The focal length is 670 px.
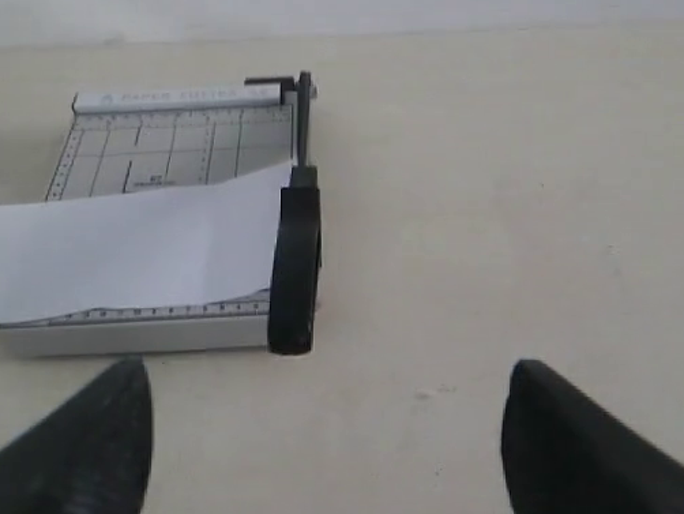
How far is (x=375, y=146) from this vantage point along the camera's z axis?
541 millimetres

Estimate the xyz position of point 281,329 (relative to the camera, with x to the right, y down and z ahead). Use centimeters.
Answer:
(-2.4, 2.8, 26.6)

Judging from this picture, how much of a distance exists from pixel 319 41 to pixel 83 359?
0.38 meters

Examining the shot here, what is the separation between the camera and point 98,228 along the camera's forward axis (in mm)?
442

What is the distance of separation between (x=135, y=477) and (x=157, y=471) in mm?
289

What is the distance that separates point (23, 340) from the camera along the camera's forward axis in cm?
40.1

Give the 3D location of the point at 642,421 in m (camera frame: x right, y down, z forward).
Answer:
(0.167, 0.091, 0.387)

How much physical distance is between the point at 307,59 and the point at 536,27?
0.22 meters

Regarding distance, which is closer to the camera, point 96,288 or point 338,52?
point 96,288

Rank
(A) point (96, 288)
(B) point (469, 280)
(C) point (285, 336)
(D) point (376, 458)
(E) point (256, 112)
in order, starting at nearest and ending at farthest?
(C) point (285, 336) < (D) point (376, 458) < (A) point (96, 288) < (B) point (469, 280) < (E) point (256, 112)

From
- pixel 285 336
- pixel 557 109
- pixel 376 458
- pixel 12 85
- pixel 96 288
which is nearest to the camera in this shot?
pixel 285 336

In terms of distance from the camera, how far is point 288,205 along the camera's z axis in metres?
0.33

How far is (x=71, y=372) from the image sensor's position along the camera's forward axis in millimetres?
418

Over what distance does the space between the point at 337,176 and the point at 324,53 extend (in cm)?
16.9

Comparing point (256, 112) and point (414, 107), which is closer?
point (256, 112)

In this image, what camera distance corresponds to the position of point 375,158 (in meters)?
0.53

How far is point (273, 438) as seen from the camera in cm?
38.8

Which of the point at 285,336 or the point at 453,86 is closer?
the point at 285,336

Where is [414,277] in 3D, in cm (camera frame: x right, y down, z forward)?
(4.9, 1.4, 45.5)

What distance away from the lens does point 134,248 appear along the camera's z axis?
430mm

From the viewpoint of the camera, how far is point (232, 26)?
641mm

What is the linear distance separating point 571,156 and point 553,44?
0.16m

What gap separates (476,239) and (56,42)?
1.514 feet
